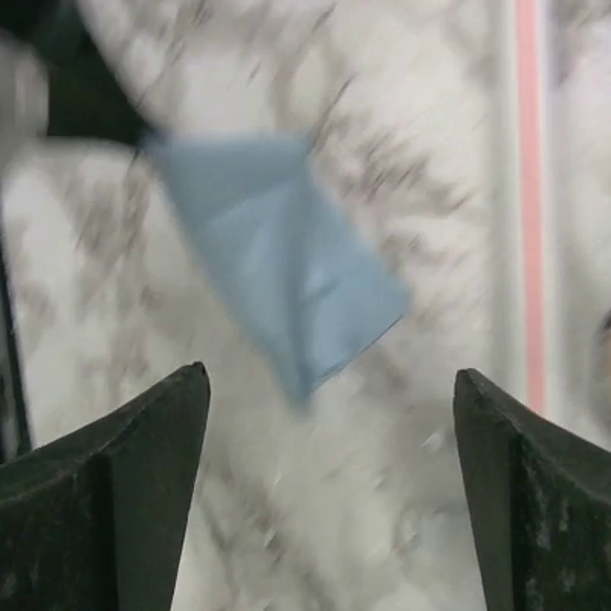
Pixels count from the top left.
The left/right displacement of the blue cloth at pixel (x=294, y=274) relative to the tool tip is 0.019 meters to the left.
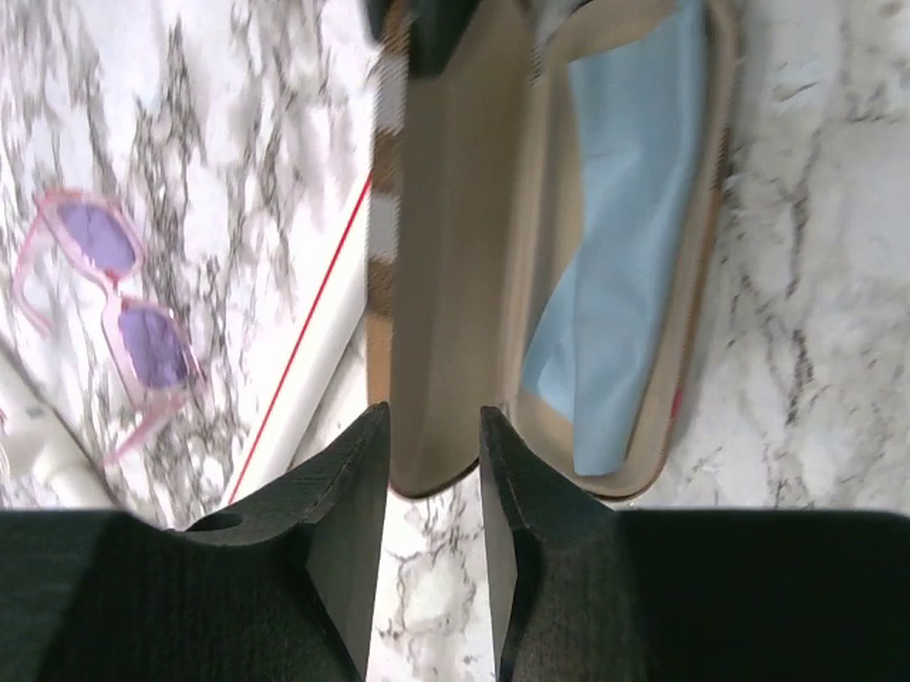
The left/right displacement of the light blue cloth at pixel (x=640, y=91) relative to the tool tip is 0.060 meters to the right.
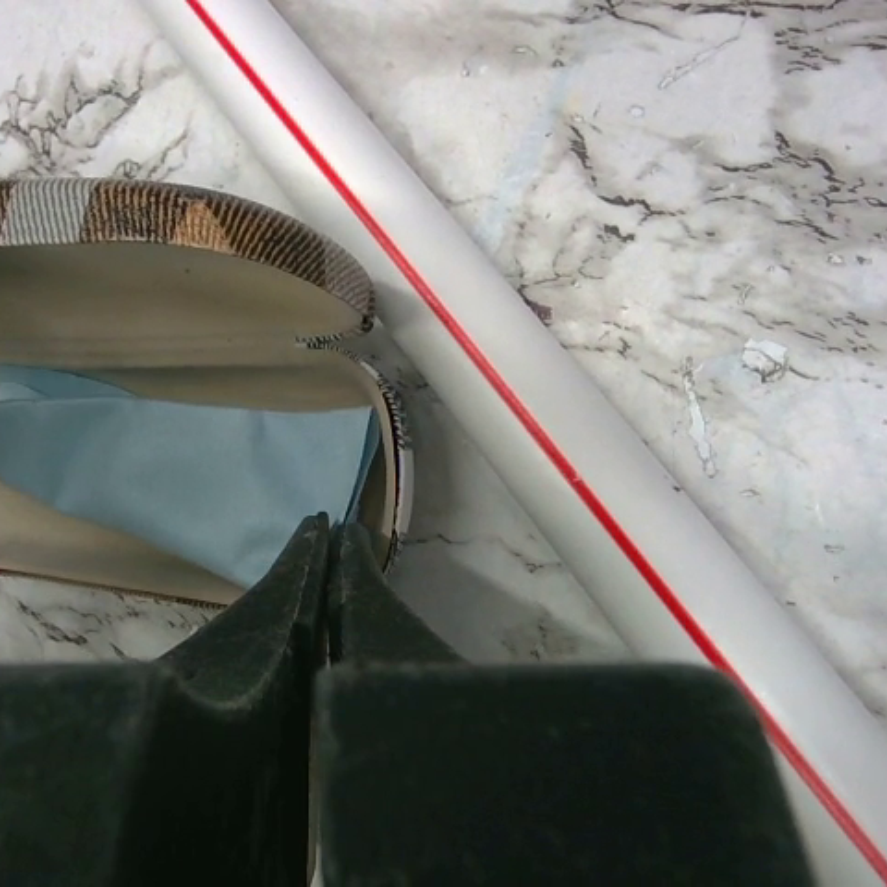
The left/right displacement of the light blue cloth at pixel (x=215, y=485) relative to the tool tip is 0.028 meters to the left.
